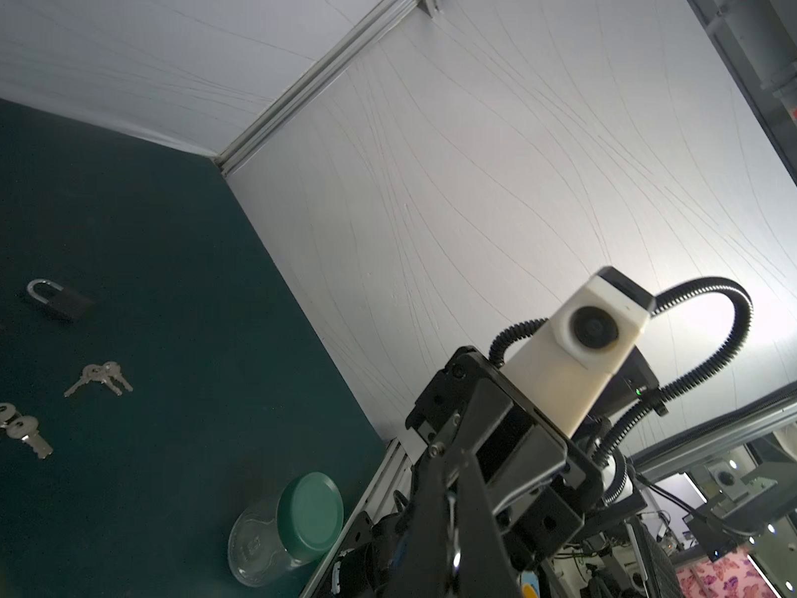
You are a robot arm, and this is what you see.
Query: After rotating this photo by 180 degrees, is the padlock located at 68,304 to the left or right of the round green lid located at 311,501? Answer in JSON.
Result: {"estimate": "right"}
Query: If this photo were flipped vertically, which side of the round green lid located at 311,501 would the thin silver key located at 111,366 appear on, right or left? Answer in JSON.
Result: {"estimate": "left"}
